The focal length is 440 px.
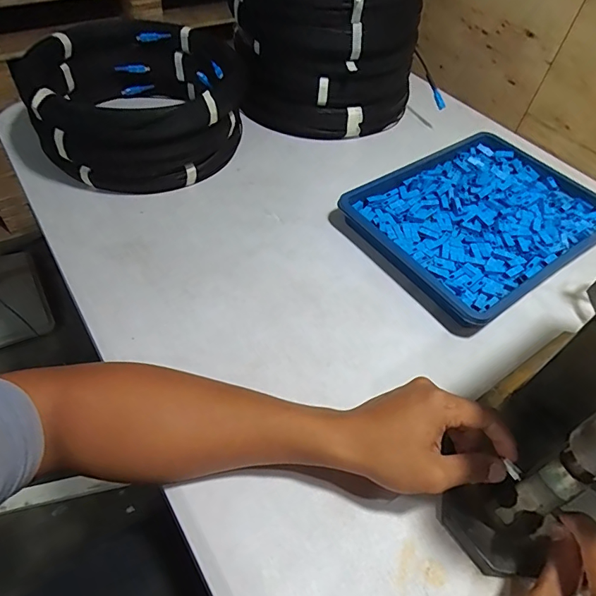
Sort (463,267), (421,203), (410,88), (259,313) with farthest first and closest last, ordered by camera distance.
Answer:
(410,88) > (421,203) > (463,267) > (259,313)

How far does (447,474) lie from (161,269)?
1.177ft

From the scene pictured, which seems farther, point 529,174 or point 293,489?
point 529,174

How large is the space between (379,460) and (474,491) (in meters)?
0.106

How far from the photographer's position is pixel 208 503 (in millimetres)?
355

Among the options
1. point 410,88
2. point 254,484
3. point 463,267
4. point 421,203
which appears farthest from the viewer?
point 410,88

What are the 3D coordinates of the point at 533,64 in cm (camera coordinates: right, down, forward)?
(42.2, -41.9, 79.8)

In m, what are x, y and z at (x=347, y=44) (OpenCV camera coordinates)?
(0.067, -0.348, 0.599)

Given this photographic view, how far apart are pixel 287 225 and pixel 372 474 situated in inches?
13.57

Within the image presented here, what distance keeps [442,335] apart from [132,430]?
1.114ft

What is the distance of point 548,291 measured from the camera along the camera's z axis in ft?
1.800

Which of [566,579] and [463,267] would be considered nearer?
[566,579]

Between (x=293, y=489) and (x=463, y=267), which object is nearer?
(x=293, y=489)

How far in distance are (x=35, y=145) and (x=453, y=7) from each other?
2.639 feet

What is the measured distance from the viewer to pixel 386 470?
32.9 cm

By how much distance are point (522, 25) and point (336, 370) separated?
73.8cm

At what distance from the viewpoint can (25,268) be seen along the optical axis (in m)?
1.283

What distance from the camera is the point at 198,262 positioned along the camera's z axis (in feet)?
1.673

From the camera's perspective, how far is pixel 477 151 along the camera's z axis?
2.203 ft

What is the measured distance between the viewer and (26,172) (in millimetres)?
576

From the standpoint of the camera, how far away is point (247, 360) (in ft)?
1.458

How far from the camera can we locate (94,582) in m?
0.419

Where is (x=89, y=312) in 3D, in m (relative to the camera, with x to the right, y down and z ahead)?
(-0.218, 0.015, 0.447)
